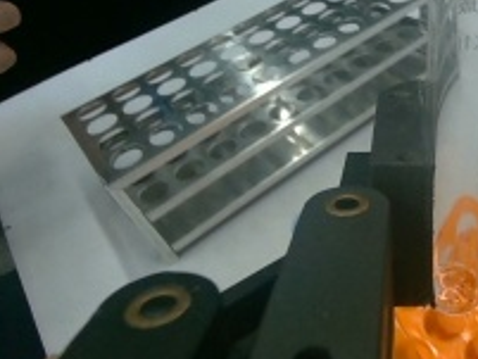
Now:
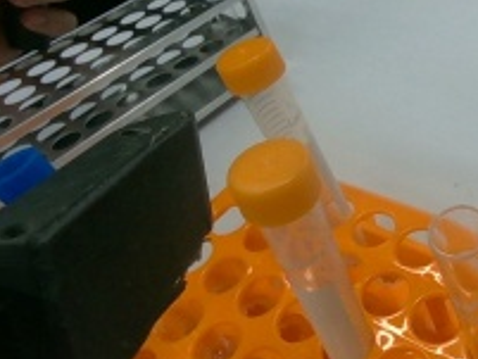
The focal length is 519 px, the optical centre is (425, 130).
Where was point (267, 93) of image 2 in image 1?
out of view
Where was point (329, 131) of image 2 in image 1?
out of view
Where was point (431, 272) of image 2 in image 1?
out of view
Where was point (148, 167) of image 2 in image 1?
on the gripper
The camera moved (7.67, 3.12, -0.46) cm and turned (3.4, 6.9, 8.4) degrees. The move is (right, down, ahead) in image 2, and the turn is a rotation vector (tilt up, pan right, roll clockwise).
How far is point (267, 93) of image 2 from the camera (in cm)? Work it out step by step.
Same point in image 1: out of view, so can't triangulate
Depth by eye ~ 17.5 cm
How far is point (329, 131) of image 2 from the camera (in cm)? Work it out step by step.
Same point in image 1: out of view, so can't triangulate
Depth by eye ~ 35.0 cm
